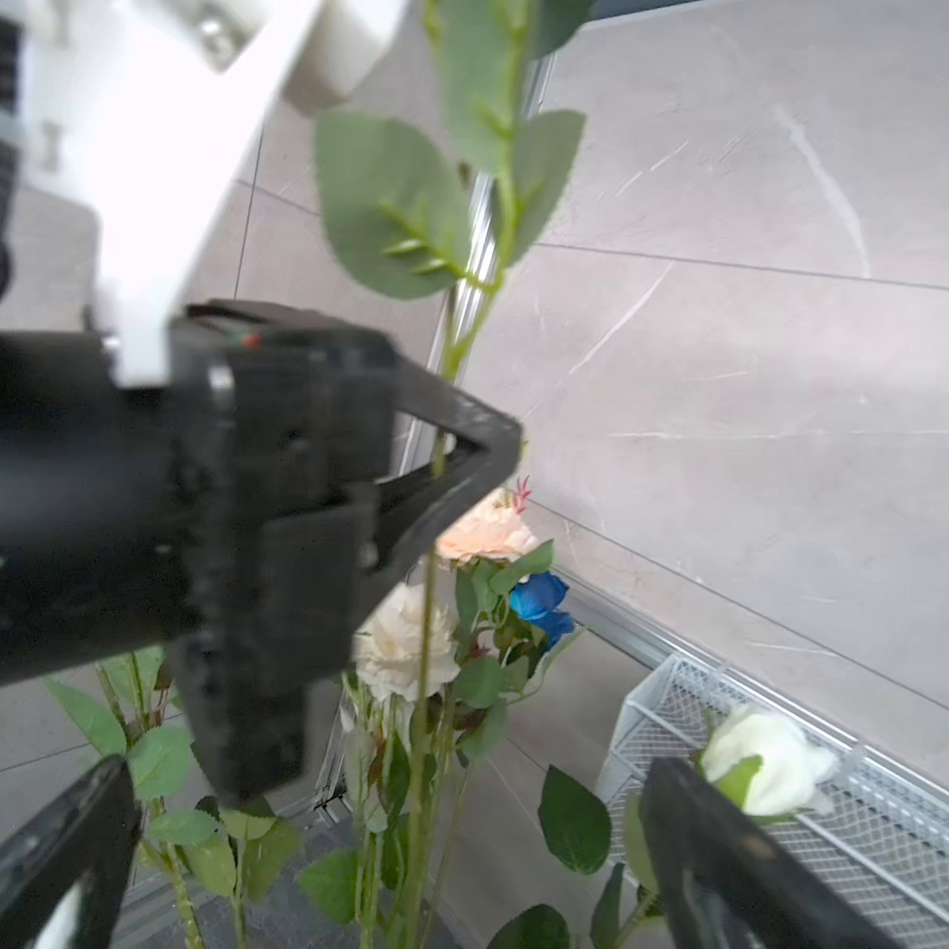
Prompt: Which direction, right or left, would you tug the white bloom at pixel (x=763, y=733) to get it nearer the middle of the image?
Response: left

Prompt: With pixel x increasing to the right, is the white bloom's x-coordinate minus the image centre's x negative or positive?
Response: positive

